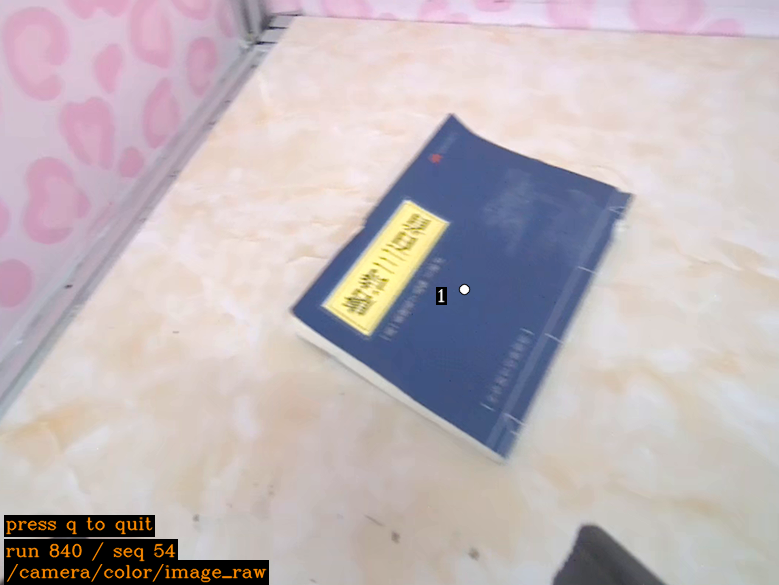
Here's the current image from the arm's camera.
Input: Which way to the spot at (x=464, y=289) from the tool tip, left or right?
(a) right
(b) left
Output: a
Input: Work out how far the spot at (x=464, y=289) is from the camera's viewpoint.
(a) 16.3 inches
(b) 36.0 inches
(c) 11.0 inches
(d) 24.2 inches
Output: c
